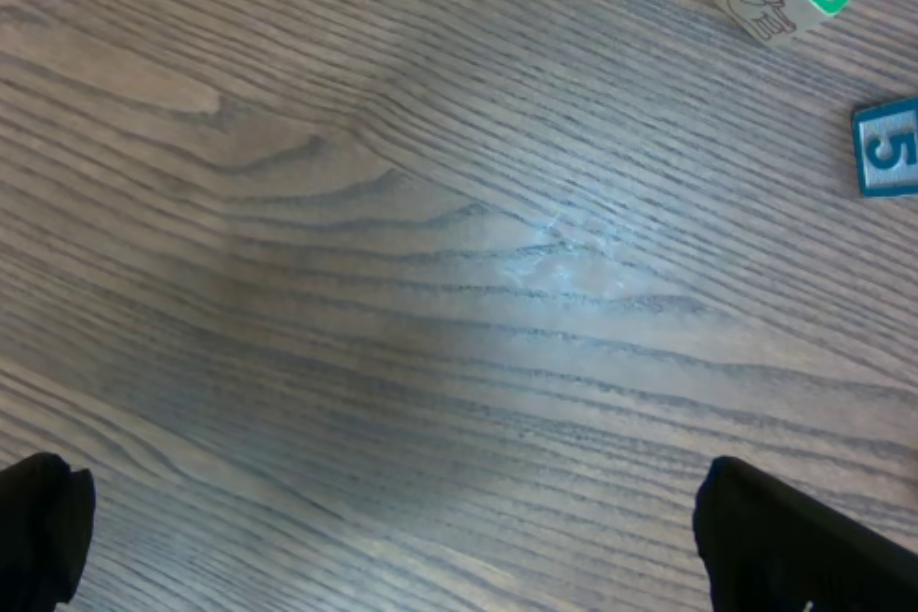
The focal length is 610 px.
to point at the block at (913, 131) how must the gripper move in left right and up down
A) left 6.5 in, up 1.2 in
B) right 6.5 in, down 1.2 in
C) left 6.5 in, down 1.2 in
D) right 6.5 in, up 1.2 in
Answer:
D
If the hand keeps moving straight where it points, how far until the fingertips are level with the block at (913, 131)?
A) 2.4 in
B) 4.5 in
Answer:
B
